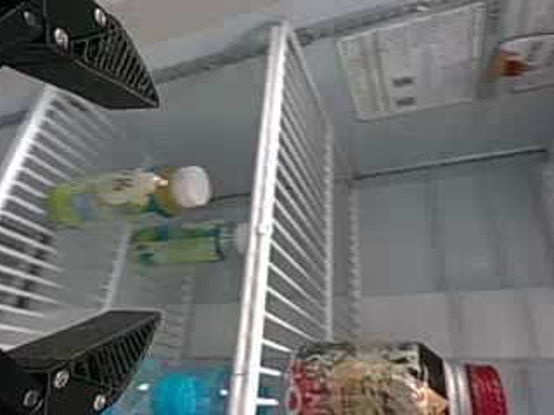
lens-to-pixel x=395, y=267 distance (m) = 0.56
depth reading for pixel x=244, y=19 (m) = 0.37
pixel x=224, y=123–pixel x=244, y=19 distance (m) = 0.17
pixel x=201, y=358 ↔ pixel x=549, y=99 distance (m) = 0.60
